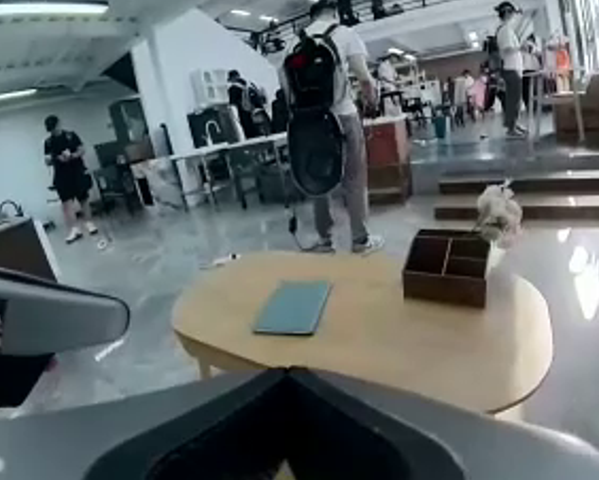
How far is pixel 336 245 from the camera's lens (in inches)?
85.08

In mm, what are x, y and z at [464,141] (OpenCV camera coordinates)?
(1957, -1141, 3439)

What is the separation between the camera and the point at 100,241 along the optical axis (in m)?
3.542

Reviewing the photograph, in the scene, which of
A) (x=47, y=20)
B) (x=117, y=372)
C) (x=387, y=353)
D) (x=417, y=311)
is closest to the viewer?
(x=387, y=353)

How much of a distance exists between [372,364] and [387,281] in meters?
0.293

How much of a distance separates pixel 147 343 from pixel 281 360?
1.196 m

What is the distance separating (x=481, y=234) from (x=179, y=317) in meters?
0.807

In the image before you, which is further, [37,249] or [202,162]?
[202,162]

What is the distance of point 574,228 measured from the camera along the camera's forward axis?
1.647 metres

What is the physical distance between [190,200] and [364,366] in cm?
405.6

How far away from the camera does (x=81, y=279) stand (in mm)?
2499

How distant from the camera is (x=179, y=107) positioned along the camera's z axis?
4139mm

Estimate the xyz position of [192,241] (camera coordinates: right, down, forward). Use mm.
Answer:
(-1007, 18, 2914)

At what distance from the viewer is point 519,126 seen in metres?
3.160

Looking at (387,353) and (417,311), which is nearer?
(387,353)

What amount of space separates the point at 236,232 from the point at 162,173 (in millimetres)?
1987

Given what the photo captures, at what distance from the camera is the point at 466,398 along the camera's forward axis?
456 millimetres

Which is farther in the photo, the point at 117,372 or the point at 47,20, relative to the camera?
the point at 47,20

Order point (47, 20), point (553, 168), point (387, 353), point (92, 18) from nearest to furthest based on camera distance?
1. point (387, 353)
2. point (553, 168)
3. point (47, 20)
4. point (92, 18)

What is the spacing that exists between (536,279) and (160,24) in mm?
4704

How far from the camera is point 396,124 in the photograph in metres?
2.444

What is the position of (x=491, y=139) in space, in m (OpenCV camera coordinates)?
(2.204, -1.117, 3.232)

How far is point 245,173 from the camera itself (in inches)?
147.14
